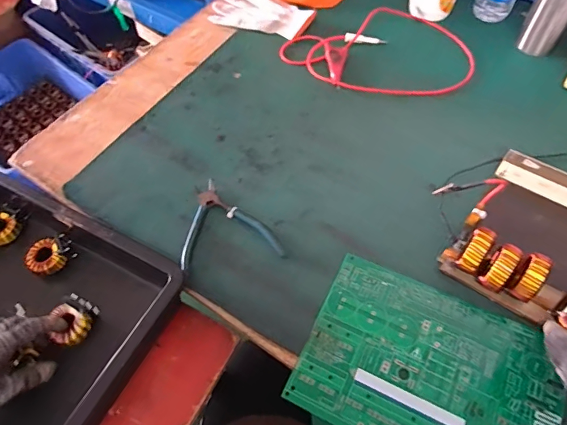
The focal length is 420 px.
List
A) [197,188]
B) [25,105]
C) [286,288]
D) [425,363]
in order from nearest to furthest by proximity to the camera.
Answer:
[425,363], [286,288], [197,188], [25,105]

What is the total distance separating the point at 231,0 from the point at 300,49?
0.640 ft

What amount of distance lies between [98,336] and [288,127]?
1.239 feet

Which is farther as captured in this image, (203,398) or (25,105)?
(25,105)

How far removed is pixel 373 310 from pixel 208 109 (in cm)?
39.0

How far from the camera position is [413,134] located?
0.620 m

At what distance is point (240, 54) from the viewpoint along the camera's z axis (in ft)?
2.369

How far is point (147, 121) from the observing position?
0.645 metres

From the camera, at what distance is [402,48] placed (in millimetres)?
733

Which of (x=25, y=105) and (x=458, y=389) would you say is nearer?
(x=458, y=389)

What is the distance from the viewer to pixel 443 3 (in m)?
0.723

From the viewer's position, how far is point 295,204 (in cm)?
55.8

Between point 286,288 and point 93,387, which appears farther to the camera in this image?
point 286,288

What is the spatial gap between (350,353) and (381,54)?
518 millimetres

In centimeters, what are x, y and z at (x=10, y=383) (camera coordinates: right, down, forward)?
(-27.4, 17.2, 42.1)

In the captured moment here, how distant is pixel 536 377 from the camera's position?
17.14 inches

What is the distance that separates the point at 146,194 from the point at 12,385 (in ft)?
0.849

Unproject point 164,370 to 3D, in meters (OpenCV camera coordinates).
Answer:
(-0.136, 0.181, 0.479)

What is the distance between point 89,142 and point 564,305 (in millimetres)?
640

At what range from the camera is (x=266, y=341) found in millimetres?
465

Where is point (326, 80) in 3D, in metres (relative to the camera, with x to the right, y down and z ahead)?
(0.069, -0.211, 0.673)

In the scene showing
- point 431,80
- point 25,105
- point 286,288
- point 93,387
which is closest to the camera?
point 93,387

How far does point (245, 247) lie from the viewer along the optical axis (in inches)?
20.48
